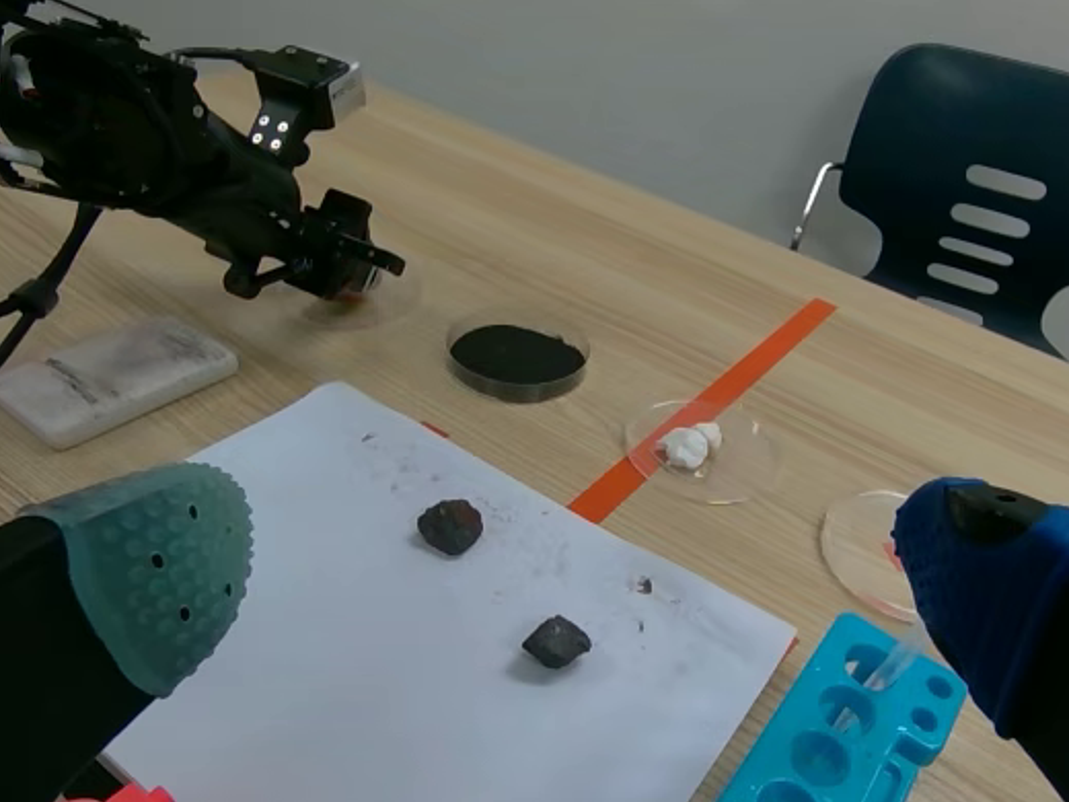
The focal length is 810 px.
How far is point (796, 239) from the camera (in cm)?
116.1
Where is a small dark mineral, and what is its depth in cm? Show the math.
Position in the image: (558, 642)
Endpoints: (540, 661), (575, 626)
Apparent size = sqrt((575 - 540)^2 + (661 - 626)^2) = 49 px
True size ≈ 2.1 cm
Depth = focal length * true size / apparent size = 810 * 2.1 / 49 = 34.7 cm
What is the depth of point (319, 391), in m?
0.46
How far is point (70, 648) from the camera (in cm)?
8.1
